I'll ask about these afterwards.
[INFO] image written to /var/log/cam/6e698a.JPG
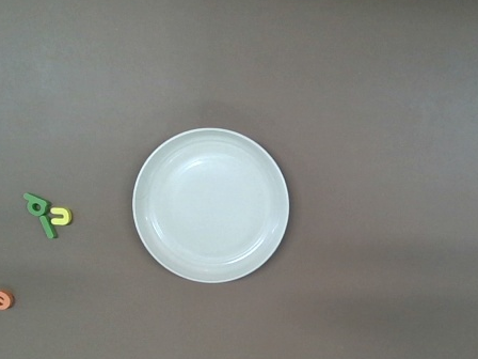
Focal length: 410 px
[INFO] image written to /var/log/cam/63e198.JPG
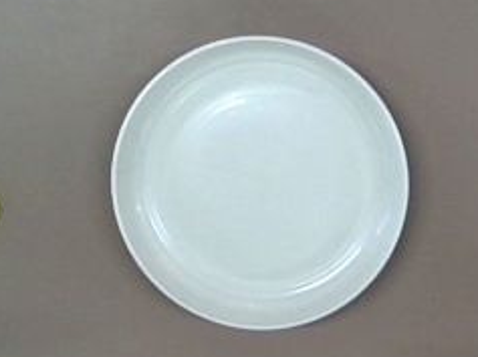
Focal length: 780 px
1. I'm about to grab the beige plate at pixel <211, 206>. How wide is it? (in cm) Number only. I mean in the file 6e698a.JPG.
19.9
